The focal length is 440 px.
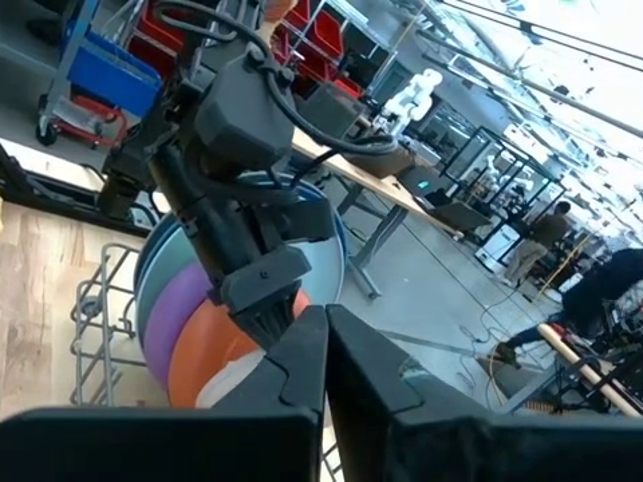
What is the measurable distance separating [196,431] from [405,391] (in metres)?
0.038

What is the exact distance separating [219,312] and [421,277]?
4.110 metres

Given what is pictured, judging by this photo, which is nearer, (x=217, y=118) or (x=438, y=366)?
(x=217, y=118)

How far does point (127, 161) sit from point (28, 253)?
19.2 cm

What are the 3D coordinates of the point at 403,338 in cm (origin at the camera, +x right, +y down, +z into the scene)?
(54.5, 65.4, 298.2)

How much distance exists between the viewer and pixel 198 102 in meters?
0.302

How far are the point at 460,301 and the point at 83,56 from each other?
3.812 m

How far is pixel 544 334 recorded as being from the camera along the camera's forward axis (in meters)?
2.173

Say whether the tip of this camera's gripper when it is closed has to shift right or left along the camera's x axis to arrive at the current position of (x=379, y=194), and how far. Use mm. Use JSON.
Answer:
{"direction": "right", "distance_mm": 350}

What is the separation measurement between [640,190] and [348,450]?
18.764 feet

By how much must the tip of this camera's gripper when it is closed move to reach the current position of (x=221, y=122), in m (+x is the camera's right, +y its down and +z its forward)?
(-0.061, -0.090, 0.146)

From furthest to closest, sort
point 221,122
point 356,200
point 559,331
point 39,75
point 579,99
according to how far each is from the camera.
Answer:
point 579,99 → point 356,200 → point 39,75 → point 559,331 → point 221,122

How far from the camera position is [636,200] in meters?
4.780

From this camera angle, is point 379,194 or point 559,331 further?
point 379,194

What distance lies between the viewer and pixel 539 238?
5.148m

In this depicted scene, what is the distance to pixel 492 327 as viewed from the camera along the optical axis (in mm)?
4243

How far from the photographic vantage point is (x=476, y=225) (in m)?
3.050

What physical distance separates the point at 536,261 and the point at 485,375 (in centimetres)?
239.2

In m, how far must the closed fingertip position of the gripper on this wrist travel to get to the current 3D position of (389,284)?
3.598

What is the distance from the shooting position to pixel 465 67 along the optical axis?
538.3 cm

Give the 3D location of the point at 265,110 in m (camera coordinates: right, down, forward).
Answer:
(-0.036, -0.083, 0.275)

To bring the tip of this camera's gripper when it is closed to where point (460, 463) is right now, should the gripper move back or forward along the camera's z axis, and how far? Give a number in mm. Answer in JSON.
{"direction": "back", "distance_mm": 69}

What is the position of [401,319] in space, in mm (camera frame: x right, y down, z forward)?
(569, 569, 3217)

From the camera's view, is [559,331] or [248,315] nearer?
[248,315]

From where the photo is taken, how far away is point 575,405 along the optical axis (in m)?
2.175

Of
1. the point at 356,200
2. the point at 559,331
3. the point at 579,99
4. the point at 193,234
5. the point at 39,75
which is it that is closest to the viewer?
the point at 193,234

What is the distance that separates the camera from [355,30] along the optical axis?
4.782 m
